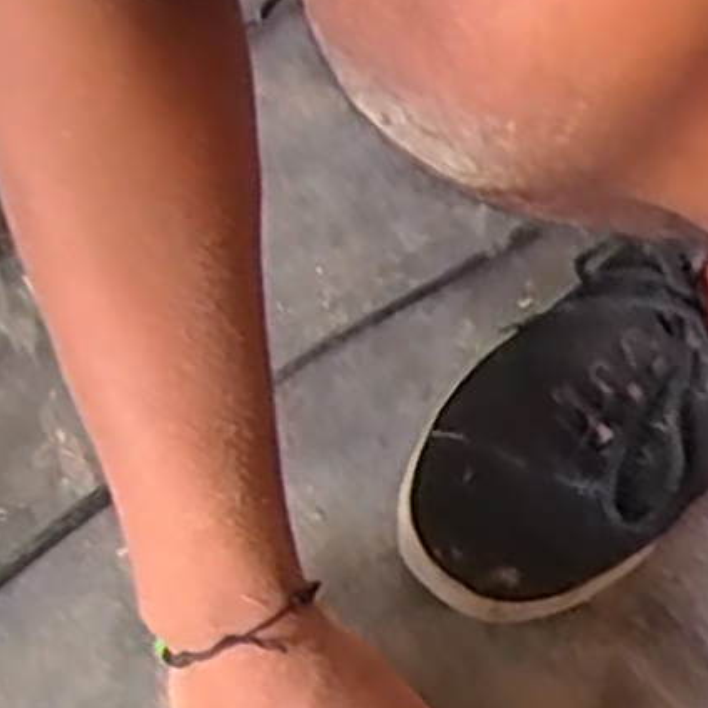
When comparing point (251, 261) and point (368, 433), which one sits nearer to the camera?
point (251, 261)

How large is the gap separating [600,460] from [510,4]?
1.044 ft

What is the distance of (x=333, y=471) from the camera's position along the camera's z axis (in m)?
0.557

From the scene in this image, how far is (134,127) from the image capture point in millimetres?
353

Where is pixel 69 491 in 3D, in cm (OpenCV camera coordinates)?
(-12.6, 6.1, 54.7)

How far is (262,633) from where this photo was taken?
391 mm

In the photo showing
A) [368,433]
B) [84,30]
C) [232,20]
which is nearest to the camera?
[84,30]

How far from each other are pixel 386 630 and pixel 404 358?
142 millimetres

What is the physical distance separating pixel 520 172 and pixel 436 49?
35 mm

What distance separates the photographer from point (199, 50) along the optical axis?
36.8 cm

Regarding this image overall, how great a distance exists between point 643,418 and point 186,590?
210 millimetres

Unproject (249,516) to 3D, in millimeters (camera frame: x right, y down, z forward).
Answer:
(-32, 50, 387)

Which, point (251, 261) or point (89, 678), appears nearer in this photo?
point (251, 261)

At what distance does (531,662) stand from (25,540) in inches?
8.53

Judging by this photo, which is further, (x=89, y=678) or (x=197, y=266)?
(x=89, y=678)

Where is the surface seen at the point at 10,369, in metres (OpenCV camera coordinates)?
(-0.163, 0.007, 0.590)

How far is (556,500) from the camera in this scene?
0.499m

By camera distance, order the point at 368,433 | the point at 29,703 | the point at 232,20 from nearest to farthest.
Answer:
the point at 232,20 → the point at 29,703 → the point at 368,433

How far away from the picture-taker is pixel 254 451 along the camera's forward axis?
390 millimetres

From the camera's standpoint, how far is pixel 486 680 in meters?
0.490

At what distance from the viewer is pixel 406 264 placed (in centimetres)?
62.4

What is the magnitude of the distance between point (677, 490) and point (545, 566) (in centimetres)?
6.2

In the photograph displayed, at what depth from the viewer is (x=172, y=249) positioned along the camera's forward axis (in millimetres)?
368
